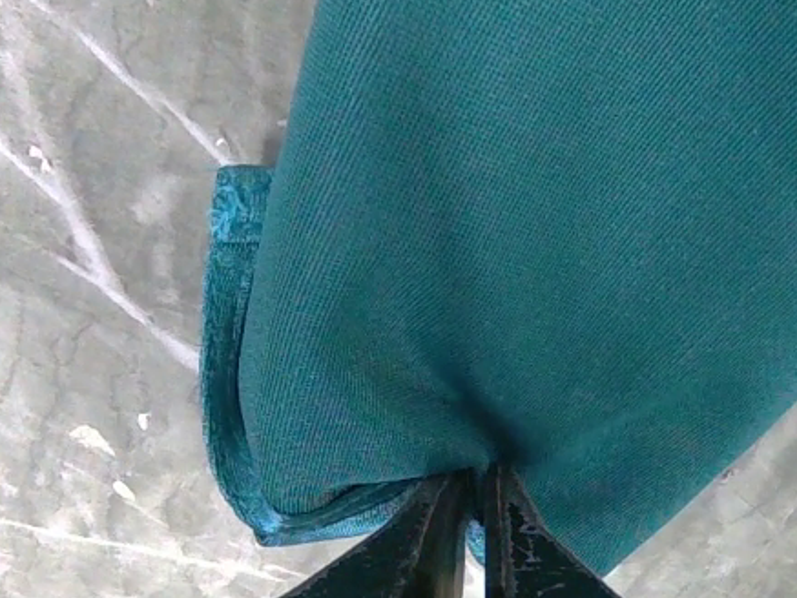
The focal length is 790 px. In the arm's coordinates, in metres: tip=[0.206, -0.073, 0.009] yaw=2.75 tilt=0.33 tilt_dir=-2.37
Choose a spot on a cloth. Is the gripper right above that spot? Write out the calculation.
Cloth: at (602, 205)
Going straight down, the gripper lands at: (472, 458)
Offset right in the picture ≈ 0.016 m
Offset up in the picture ≈ 0.060 m
Picture right, in the arm's axes = (cos(yaw), sin(yaw)) = (cos(2.75), sin(2.75)) = (-0.924, 0.382)
Picture up, in the arm's axes = (-sin(yaw), cos(yaw)) = (-0.382, -0.924)
Move = offset right × picture right + offset up × picture up = 0.016 × (-0.924, 0.382) + 0.060 × (-0.382, -0.924) = (-0.038, -0.049) m
Goal = tip + move = (0.206, -0.073) + (-0.038, -0.049) = (0.168, -0.122) m
Length of the move = √((-0.038)² + (-0.049)²) = 0.062 m
Lined up (within 0.02 m)? 0.062 ≥ 0.02, so no
